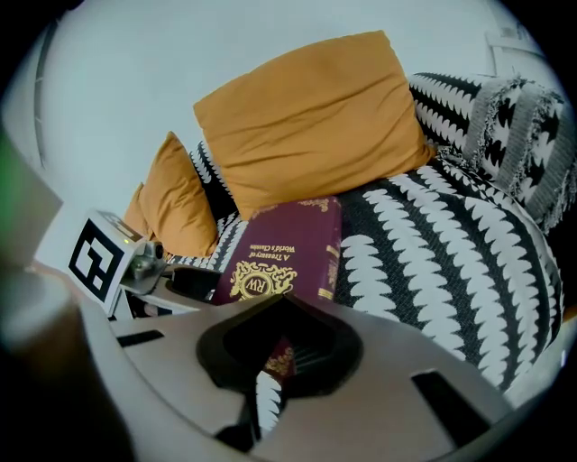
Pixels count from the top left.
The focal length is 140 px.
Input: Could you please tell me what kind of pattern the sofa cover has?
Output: It has black and white stripes with jagged, scalloped edges.
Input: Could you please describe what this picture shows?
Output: A gripper is in front of a sofa with a black and white patterned cover, orange cushions, a dark red book with gold decoration, and a white cube with a black marking.
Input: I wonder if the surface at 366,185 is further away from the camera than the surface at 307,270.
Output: Yes
